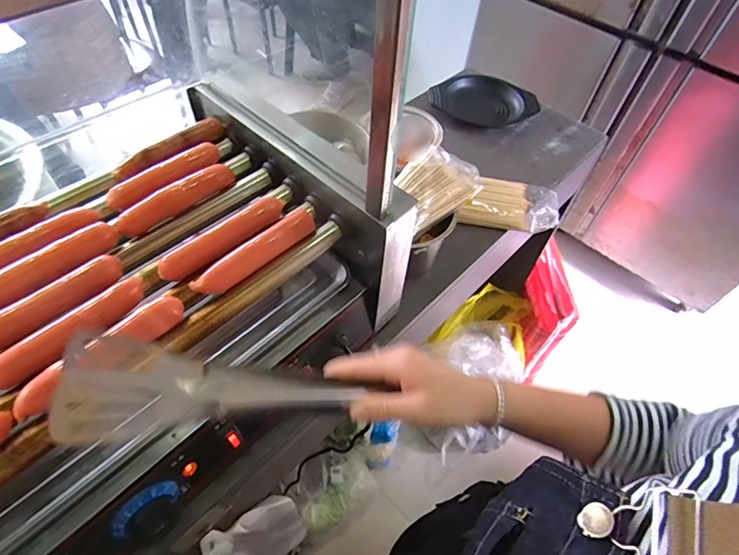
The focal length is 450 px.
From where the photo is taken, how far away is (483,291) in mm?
1200

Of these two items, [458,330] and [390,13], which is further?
[458,330]

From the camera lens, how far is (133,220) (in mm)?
420

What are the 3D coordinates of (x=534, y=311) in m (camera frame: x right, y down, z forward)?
(0.443, 0.090, 1.195)

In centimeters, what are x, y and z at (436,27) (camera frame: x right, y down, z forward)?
(23.3, -86.4, 154.3)

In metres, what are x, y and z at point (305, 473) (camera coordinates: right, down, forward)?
(-0.150, 0.457, 1.043)

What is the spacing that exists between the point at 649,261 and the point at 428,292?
4.047 feet

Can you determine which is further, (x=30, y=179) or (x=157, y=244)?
(x=30, y=179)

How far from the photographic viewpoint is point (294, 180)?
0.477 m

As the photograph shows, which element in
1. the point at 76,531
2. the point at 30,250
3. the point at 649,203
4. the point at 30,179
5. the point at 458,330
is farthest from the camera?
the point at 649,203

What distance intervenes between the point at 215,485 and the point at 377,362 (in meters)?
0.245

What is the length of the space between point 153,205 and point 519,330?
1042mm

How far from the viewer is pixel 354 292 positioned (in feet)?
1.641

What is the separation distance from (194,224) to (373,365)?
24.8cm

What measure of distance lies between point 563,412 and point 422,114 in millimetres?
525

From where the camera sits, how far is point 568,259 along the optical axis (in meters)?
1.776

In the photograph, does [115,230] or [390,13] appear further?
[115,230]

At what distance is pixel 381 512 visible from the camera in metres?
1.179

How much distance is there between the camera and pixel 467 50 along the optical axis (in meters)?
1.550

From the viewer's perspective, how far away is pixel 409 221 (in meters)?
0.441

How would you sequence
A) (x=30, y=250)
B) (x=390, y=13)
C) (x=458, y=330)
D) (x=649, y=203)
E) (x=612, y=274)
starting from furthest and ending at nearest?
(x=612, y=274) > (x=649, y=203) > (x=458, y=330) > (x=30, y=250) > (x=390, y=13)

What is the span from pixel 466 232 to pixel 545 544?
489mm

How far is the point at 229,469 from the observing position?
0.474 meters
